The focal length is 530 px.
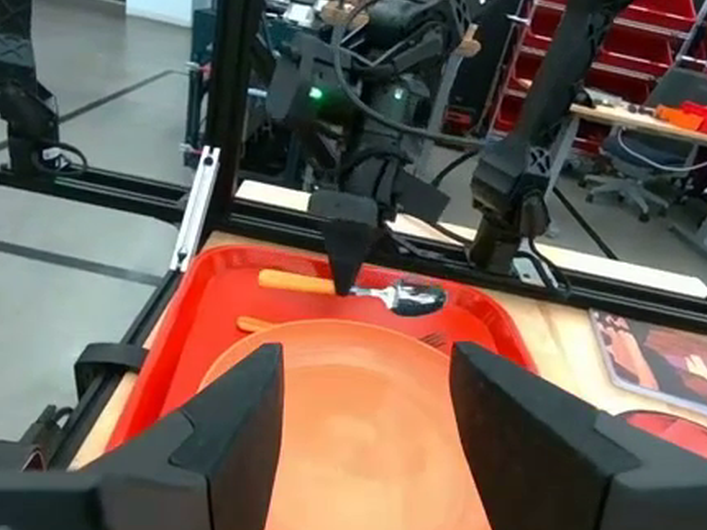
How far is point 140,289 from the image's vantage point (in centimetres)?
186.4

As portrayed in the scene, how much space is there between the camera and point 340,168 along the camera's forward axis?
49.4cm

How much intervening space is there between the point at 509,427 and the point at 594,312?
64.7 centimetres

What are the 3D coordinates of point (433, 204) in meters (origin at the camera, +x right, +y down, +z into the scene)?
(0.075, -0.057, 0.509)

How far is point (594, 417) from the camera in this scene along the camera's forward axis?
2.89 inches

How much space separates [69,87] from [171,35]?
90.35 inches

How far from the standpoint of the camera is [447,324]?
1.893 feet

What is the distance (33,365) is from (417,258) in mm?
1312

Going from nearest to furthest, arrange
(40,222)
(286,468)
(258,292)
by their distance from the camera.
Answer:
(286,468), (258,292), (40,222)

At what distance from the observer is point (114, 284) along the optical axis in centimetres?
185.9

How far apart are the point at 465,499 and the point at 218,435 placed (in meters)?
0.348

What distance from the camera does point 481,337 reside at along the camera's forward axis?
569 millimetres

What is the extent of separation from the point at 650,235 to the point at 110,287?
3.150m

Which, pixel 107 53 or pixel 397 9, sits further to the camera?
pixel 107 53

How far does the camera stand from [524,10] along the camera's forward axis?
376.9 cm

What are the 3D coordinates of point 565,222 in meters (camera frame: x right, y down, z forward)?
(1.276, -0.258, 3.319)

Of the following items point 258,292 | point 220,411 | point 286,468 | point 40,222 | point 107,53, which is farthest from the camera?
point 107,53

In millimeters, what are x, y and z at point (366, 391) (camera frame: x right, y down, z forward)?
(10, 104, 437)

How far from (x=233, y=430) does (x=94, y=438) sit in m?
0.342

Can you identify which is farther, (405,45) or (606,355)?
(606,355)

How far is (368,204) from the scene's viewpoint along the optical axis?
1.595 ft

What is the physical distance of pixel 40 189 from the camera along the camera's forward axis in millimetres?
629

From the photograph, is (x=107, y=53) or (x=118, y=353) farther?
(x=107, y=53)
